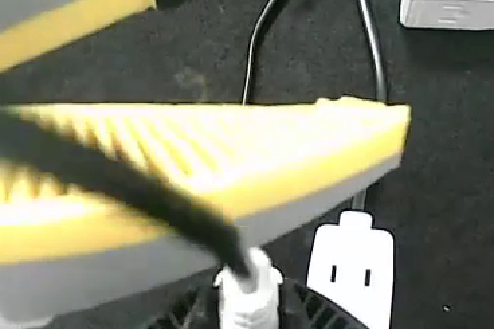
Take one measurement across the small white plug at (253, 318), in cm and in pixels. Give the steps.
Actual size: about 1.2 cm
Edge pixels: (220, 319), (279, 318)
Apparent size = sqrt((279 - 220)^2 + (319 - 318)^2) = 59 px
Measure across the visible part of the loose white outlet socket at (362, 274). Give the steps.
Actual size: about 3.0 cm
Edge pixels: (307, 270), (393, 277)
Apparent size = sqrt((393 - 307)^2 + (277 - 270)^2) = 86 px
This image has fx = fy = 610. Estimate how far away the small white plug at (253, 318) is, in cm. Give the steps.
Depth = focal length * actual size / apparent size = 610 * 1.2 / 59 = 12.4 cm
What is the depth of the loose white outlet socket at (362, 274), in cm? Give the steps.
Depth = focal length * actual size / apparent size = 610 * 3.0 / 86 = 21.3 cm
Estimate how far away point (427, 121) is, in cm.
25.0
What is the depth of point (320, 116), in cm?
9.0
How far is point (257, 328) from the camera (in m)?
0.122
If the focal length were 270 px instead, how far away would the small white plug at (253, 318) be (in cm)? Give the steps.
Depth = focal length * actual size / apparent size = 270 * 1.2 / 59 = 5.5 cm
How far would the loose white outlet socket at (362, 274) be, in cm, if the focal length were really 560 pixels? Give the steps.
Depth = focal length * actual size / apparent size = 560 * 3.0 / 86 = 19.5 cm
